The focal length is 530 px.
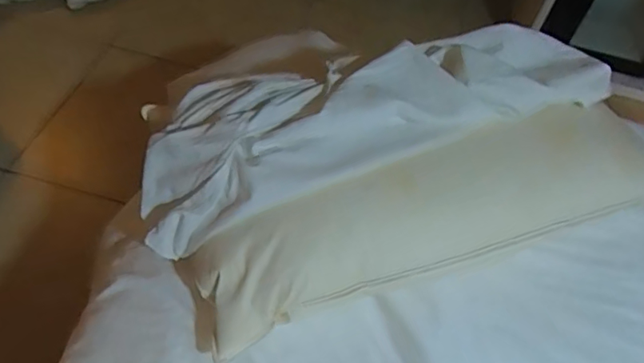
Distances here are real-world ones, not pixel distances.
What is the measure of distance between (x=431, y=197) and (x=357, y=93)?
158 millimetres

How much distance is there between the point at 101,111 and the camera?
1581 mm

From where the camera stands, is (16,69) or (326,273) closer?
(326,273)

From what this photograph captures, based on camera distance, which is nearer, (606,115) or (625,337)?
(625,337)

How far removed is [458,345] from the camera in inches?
28.12

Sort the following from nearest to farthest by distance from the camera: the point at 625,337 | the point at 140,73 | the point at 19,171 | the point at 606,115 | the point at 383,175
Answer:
the point at 383,175 → the point at 625,337 → the point at 606,115 → the point at 19,171 → the point at 140,73

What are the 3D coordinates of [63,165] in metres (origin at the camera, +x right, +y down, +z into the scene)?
(-0.734, -0.046, 1.511)

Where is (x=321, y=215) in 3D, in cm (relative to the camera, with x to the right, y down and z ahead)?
(0.0, 4.0, 62.3)

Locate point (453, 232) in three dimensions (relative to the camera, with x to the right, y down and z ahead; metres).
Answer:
(0.166, 0.064, 0.674)

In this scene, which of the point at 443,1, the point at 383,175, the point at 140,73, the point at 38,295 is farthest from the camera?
the point at 443,1

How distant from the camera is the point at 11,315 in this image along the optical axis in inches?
51.90

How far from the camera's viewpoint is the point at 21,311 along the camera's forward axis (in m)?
1.33

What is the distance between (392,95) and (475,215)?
18.6 centimetres

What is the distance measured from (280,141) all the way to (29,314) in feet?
3.39

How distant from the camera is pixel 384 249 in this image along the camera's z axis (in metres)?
0.65

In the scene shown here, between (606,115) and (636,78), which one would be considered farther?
(636,78)

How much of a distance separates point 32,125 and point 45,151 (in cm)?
10.7

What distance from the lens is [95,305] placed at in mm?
724

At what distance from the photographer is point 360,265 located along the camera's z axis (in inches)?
25.49

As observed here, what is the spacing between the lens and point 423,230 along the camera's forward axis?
66.3 centimetres

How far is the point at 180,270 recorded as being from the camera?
697 millimetres

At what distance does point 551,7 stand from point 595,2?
0.13 meters

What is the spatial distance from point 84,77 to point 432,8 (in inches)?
52.96
